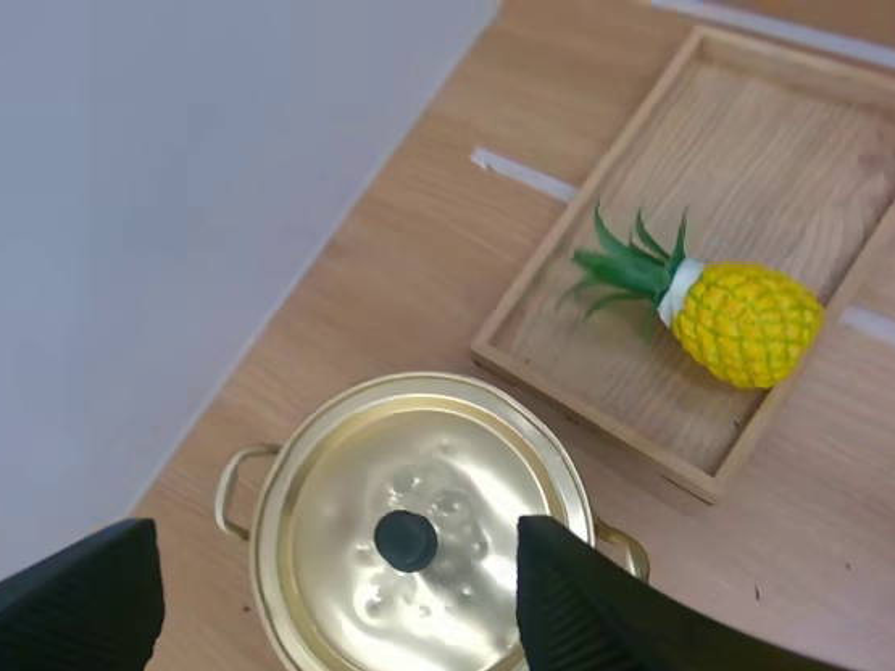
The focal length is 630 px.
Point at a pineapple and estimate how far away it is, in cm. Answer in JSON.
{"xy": [745, 321], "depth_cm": 29.8}
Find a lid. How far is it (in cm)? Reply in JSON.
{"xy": [395, 499], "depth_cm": 31.1}
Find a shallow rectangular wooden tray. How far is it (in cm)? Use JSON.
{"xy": [778, 144], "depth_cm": 37.7}
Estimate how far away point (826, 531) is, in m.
0.32
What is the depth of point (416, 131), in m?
0.47
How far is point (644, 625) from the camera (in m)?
0.07
